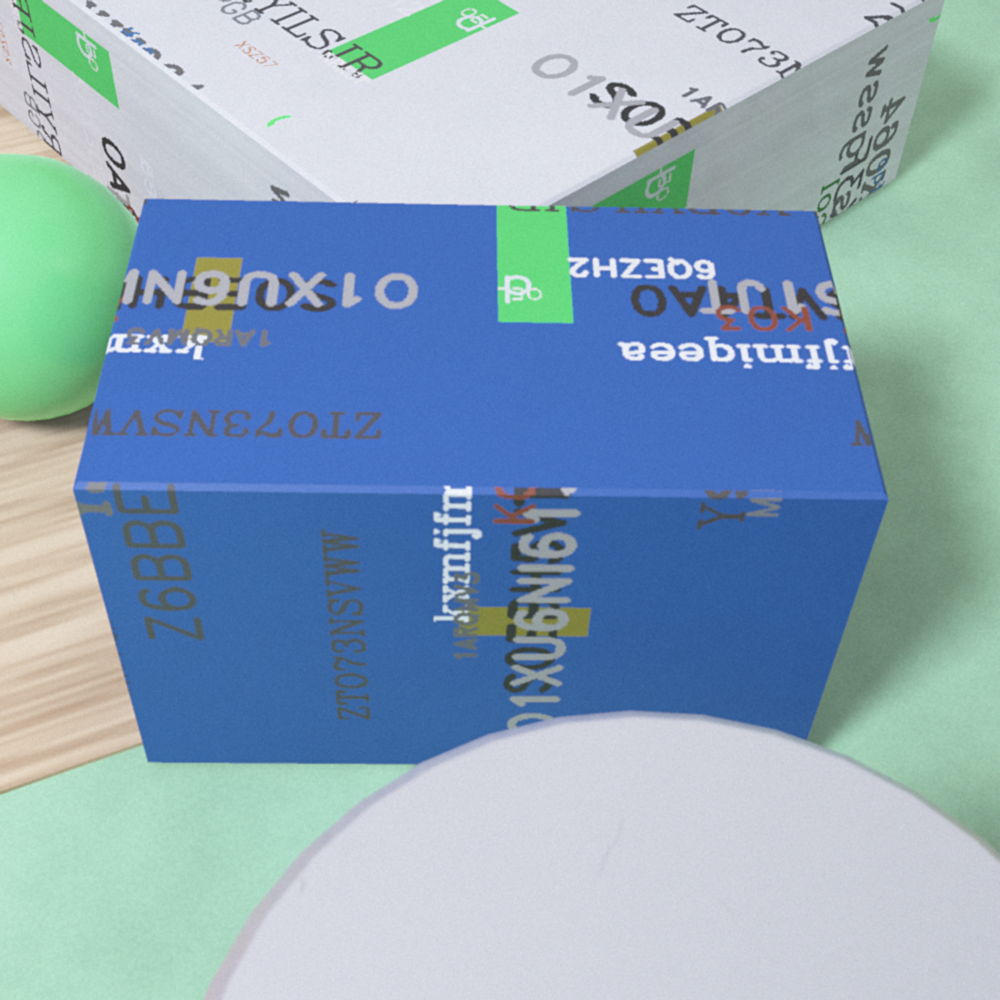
Along the camera's viewing axis, the box at (471, 473) is 22 cm out.
The scene depth at the point at (205, 934) is 25 cm.
Looking at the point at (863, 585) and the point at (318, 454), what sits nearer the lens is the point at (318, 454).
The estimated depth of the point at (6, 287) from the camera is 29 cm.
Looking through the camera, the point at (752, 87) is about 33 cm away.
